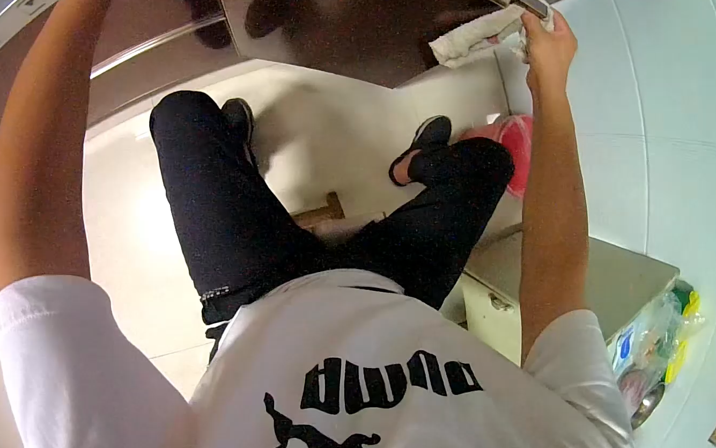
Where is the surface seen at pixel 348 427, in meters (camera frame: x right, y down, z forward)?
(-0.007, 0.153, 0.214)

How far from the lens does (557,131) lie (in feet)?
1.11

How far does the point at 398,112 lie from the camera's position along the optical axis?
105.4 centimetres

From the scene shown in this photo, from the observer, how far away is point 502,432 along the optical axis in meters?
0.19

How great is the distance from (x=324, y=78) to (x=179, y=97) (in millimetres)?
664

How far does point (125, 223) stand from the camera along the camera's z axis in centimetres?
104.7

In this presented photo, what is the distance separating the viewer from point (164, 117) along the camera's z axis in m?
0.43

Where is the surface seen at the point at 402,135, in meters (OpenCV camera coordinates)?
(0.145, -0.293, 1.060)

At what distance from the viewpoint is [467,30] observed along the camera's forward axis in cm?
40.8

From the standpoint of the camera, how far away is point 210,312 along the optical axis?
1.505ft

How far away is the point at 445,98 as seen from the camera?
106.4 cm

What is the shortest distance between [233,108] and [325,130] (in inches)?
11.89

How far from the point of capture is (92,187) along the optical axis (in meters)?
1.07

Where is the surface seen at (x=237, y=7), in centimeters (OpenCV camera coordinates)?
(-38.4, -70.0, 83.8)
